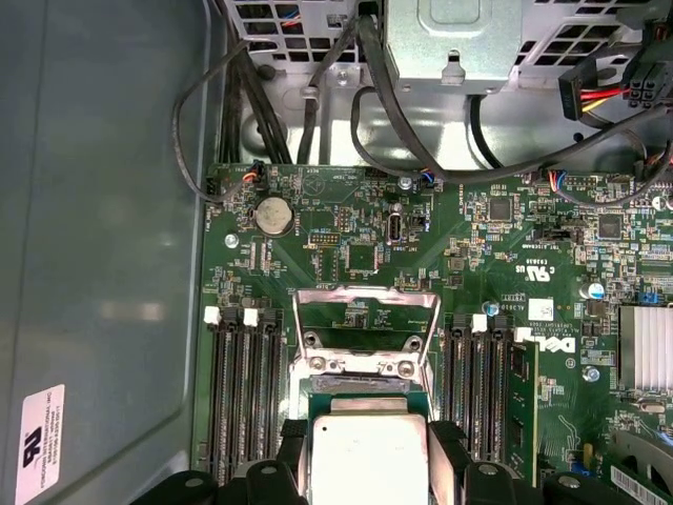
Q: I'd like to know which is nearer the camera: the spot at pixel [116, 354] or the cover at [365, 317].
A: The spot at pixel [116, 354].
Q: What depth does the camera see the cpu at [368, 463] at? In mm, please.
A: ~145mm.
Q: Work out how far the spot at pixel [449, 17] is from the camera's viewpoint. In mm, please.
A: ~149mm.
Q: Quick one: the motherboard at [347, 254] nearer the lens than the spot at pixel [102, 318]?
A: No.
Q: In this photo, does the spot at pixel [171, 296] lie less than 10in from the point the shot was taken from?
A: Yes.
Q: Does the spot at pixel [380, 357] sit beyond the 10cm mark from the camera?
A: Yes.
